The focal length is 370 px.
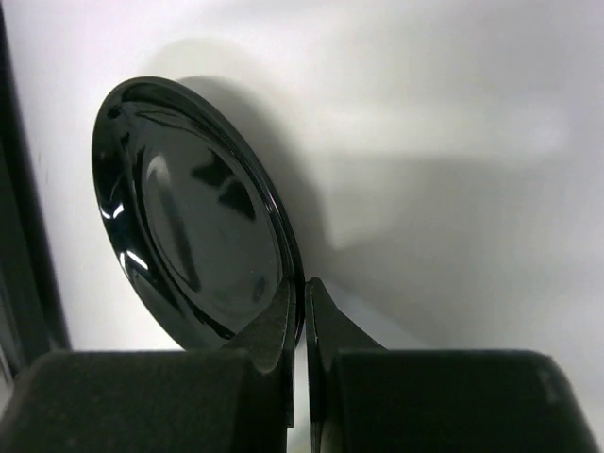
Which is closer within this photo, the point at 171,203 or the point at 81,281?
the point at 171,203

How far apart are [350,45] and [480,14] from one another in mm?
41

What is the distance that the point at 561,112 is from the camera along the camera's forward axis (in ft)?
0.31

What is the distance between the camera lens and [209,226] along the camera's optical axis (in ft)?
0.58

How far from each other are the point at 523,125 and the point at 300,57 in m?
0.08

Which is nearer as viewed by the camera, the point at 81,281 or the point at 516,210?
the point at 516,210

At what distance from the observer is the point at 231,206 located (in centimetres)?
16.4

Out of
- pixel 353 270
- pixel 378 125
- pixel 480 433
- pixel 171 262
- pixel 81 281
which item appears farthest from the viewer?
pixel 81 281

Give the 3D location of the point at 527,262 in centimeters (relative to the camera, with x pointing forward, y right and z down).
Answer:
(10.7, 6.3, 0.9)

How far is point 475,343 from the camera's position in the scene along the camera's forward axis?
0.12 m

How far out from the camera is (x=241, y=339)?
8.5 cm

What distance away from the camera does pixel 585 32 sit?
87 mm

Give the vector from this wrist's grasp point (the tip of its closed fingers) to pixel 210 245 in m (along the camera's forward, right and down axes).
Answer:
(0.033, -0.045, -0.014)

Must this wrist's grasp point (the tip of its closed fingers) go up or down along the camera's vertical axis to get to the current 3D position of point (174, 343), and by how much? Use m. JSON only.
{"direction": "down", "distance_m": 0.055}

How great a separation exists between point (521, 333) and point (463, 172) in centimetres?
5.3

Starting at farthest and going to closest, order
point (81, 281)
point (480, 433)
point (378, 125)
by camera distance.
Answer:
point (81, 281) > point (378, 125) > point (480, 433)

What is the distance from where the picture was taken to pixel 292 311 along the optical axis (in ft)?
0.35

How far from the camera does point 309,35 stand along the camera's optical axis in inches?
5.17

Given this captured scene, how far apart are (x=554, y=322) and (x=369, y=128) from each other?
8.2 centimetres

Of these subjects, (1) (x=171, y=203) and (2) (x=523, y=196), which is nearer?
(2) (x=523, y=196)

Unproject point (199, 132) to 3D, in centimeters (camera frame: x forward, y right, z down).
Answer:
(16.1, -4.7, -4.3)

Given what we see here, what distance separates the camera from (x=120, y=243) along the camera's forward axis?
0.22 metres

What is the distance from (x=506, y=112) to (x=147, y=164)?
0.551 feet

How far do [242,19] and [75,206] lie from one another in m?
0.23

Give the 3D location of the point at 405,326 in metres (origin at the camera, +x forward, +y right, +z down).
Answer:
(0.137, 0.036, 0.035)

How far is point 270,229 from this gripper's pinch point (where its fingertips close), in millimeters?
26

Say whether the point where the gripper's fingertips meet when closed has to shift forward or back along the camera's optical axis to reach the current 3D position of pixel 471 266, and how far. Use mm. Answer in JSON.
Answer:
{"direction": "back", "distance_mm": 32}
